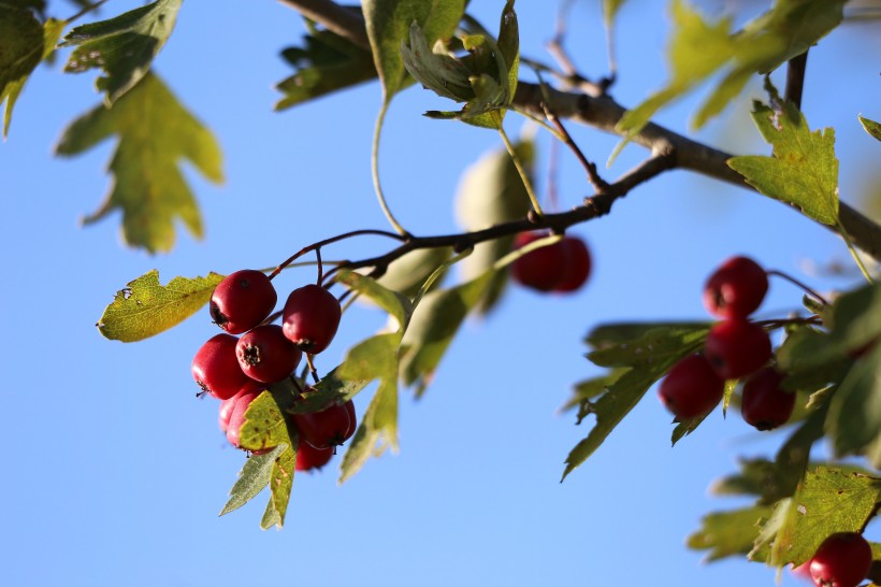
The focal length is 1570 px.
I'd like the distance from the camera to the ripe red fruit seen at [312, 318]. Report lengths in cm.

24.1 cm

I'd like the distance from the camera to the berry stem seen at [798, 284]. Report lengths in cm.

25.5 cm

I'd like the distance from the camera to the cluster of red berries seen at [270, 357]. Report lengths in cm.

24.3 cm

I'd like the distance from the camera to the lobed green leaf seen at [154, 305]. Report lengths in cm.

25.4 cm

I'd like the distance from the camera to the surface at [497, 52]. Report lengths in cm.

24.6 cm

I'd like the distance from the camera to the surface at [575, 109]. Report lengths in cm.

31.2 cm

